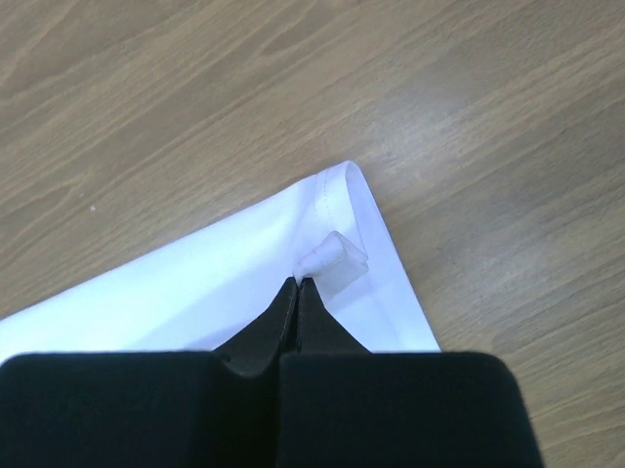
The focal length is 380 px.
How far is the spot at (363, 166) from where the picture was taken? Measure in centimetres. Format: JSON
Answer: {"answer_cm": 21.5}
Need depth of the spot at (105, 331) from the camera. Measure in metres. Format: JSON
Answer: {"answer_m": 0.239}
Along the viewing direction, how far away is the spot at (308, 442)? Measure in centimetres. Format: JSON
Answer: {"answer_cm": 2.9}
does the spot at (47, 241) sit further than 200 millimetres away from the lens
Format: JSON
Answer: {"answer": true}
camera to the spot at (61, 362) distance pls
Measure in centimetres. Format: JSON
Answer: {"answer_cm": 3.4}
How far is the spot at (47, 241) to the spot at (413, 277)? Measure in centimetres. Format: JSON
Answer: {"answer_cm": 23.0}
